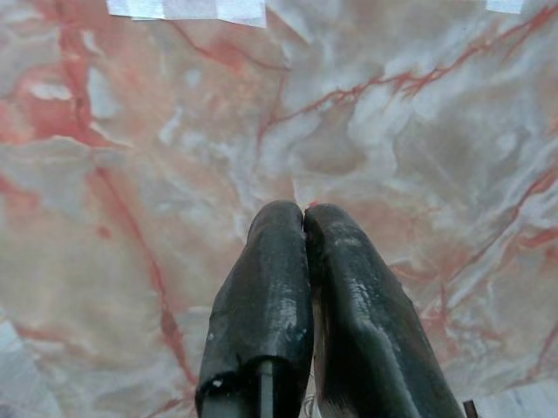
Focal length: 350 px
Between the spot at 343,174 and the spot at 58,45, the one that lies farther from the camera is the spot at 343,174.
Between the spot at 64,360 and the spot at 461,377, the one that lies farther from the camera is the spot at 461,377.
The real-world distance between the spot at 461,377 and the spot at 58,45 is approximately 65.4 centimetres.
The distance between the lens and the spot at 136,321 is 34.7 centimetres.
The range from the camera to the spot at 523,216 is 39.3 centimetres.
